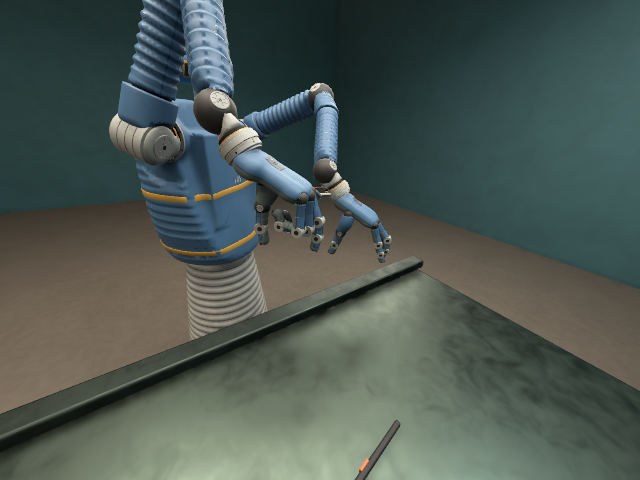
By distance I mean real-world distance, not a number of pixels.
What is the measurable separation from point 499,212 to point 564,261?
3.197ft

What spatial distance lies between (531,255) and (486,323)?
3.336m

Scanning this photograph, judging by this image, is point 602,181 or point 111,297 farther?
point 602,181

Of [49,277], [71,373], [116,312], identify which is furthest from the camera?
[49,277]

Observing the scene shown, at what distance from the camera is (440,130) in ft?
13.125

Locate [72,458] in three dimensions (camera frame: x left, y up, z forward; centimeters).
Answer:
(48.0, -42.4, 45.2)

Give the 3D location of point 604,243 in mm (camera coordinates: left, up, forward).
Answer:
(-3333, -41, 2730)

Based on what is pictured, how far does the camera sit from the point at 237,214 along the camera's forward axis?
39.11 inches

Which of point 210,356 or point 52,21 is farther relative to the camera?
point 52,21

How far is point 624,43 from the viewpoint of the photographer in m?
2.349

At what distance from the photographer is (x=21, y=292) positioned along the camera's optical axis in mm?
2093

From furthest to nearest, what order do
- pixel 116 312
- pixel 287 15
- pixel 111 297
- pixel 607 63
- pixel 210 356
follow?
1. pixel 287 15
2. pixel 607 63
3. pixel 111 297
4. pixel 116 312
5. pixel 210 356

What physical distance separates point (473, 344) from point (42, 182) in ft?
19.862

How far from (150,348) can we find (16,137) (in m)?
4.500

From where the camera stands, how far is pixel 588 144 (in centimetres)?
267.7

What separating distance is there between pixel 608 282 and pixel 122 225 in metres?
6.386

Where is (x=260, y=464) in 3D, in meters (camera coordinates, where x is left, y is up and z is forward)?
(0.117, -0.440, 0.457)

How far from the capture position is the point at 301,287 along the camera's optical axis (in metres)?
2.342

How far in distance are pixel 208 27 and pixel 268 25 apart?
585.6 cm

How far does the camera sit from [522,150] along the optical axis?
10.386 feet

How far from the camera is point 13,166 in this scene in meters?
3.599

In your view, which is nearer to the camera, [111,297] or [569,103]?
[111,297]

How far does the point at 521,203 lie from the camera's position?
329.1 cm
